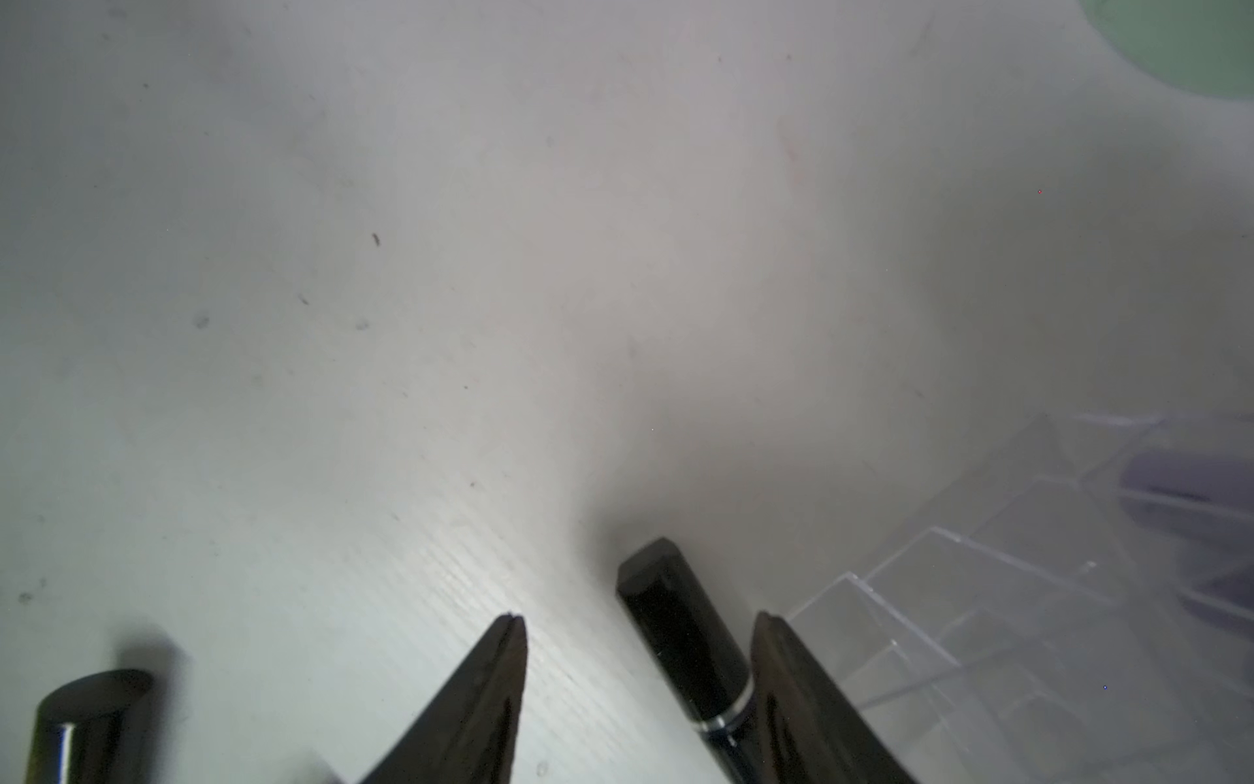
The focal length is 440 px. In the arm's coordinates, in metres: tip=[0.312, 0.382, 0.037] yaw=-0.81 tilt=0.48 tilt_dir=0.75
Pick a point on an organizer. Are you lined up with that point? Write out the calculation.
Organizer: pixel (950, 611)
Where the gripper would land: (633, 610)
Offset right in the picture ≈ 0.091 m
Offset up in the picture ≈ -0.006 m
Picture right, in the arm's axes = (cos(yaw), sin(yaw)) = (cos(-0.81), sin(-0.81)) = (0.689, -0.724)
Picture up, in the arm's axes = (-sin(yaw), cos(yaw)) = (0.724, 0.689)
Move = offset right × picture right + offset up × picture up = 0.091 × (0.689, -0.724) + (-0.006) × (0.724, 0.689) = (0.058, -0.070) m
Target = tip + move = (0.312, 0.382) + (0.058, -0.070) = (0.370, 0.312) m
Length of the move = √(0.058² + (-0.070)²) = 0.091 m
Lined up (within 0.02 m)? 0.091 ≥ 0.02, so no
